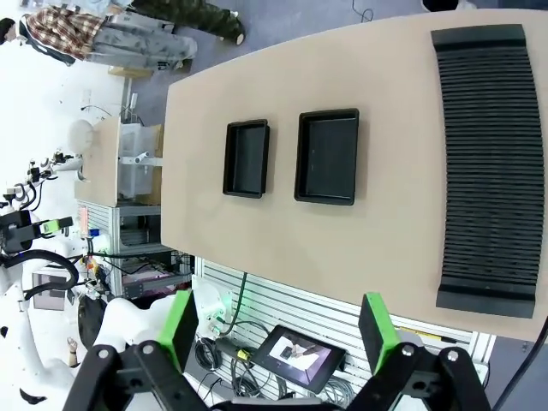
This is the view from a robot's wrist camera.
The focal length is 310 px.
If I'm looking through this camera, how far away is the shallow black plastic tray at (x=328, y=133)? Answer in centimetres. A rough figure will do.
Seen from the camera, the shallow black plastic tray at (x=328, y=133) lies at a depth of 63 cm.

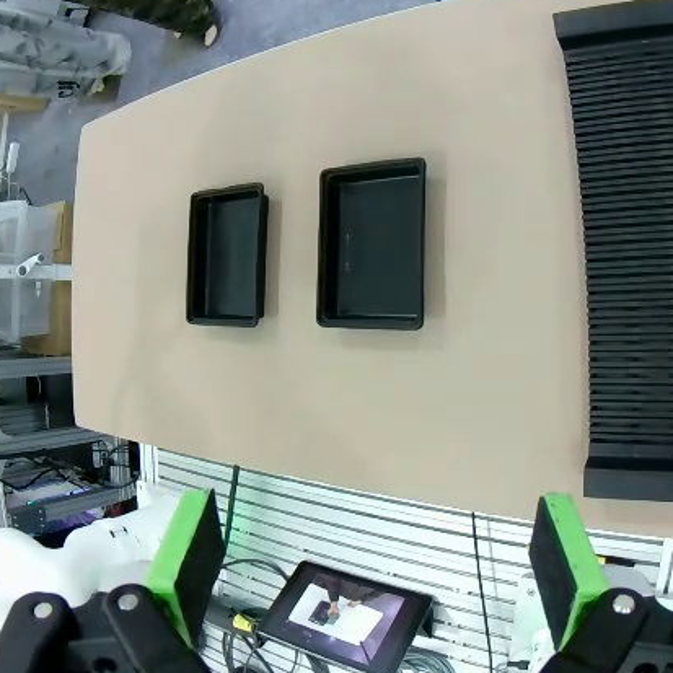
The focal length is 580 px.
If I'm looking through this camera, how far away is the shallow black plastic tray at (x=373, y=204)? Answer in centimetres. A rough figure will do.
Seen from the camera, the shallow black plastic tray at (x=373, y=204) lies at a depth of 68 cm.

